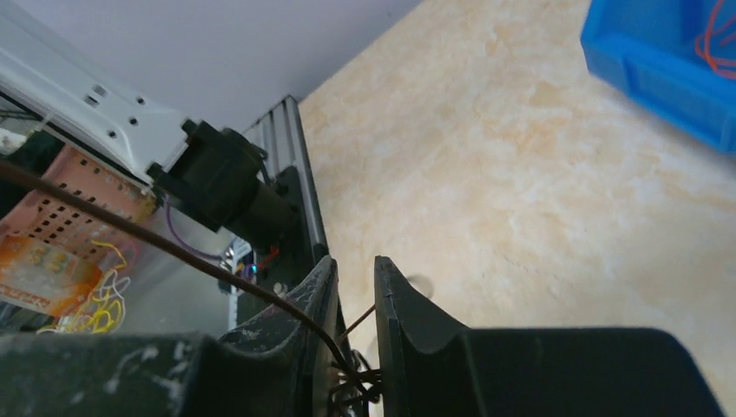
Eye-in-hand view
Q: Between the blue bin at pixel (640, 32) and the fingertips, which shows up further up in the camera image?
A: the blue bin at pixel (640, 32)
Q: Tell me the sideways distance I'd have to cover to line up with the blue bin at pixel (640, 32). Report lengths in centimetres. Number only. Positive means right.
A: 18.5
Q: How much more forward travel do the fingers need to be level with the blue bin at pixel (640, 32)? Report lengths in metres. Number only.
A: 0.168
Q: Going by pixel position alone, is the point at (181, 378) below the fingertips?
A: yes
